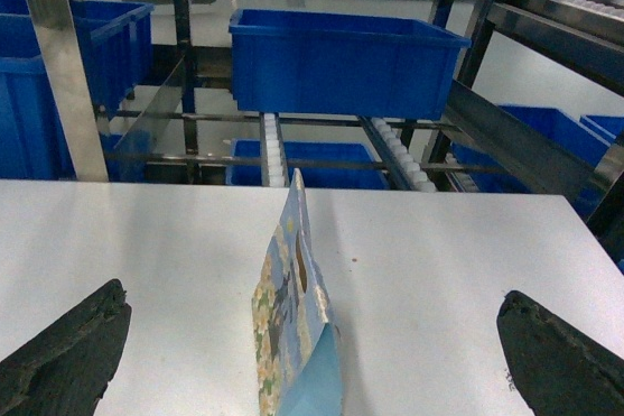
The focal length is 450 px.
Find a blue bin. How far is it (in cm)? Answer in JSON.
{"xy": [299, 61], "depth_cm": 87.5}
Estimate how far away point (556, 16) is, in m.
0.89
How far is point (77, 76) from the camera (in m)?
0.44
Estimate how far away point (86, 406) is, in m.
0.08
